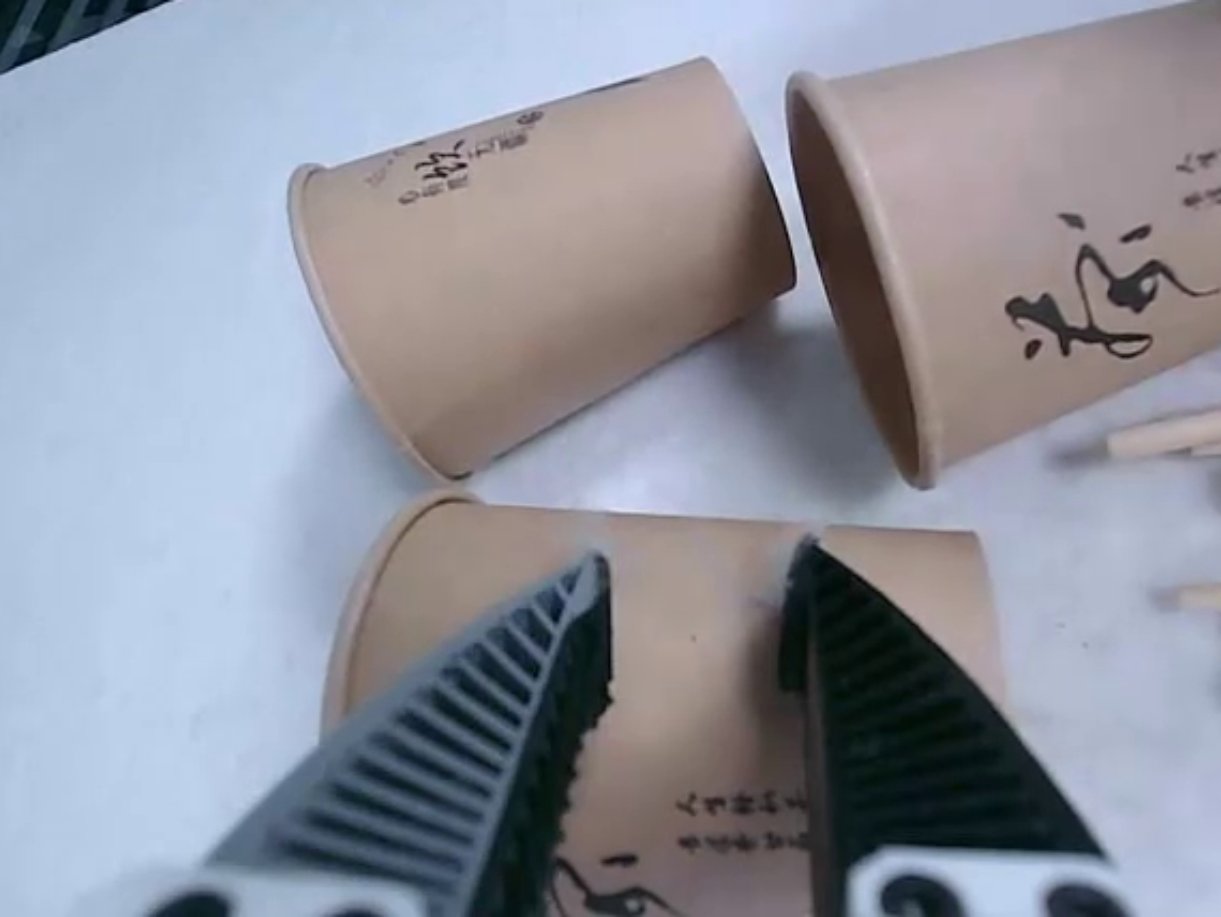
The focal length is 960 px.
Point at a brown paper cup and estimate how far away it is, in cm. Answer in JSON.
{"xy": [1050, 219], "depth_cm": 13.3}
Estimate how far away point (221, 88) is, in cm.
34.0
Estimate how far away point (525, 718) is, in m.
0.095
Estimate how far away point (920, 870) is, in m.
0.075
